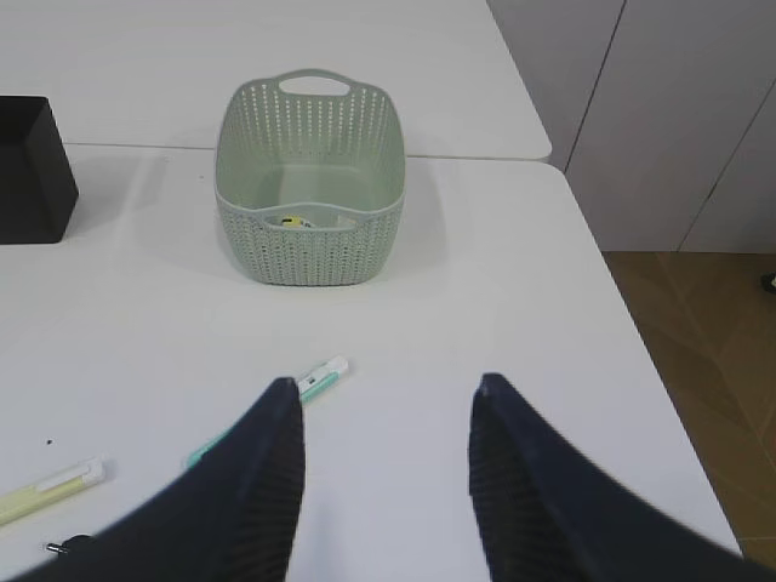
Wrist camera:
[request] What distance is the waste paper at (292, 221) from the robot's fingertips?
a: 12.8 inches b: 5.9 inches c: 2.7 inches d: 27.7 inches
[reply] a
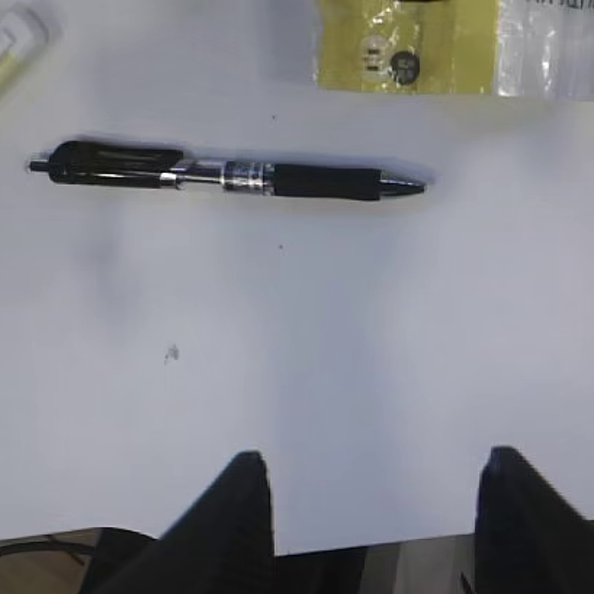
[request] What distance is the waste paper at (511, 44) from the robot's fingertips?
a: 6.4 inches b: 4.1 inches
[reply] a
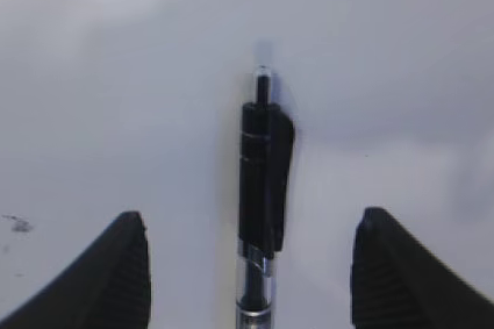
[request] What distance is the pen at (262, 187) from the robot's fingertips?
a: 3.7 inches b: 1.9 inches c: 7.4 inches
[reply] b
